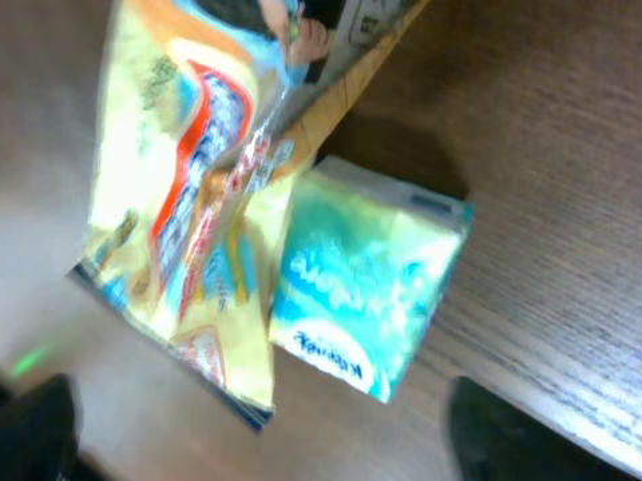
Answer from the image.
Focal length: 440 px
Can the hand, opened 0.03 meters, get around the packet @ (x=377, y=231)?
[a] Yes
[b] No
[b] No
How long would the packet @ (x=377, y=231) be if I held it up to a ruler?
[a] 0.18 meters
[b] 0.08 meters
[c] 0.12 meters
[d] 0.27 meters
[b] 0.08 meters
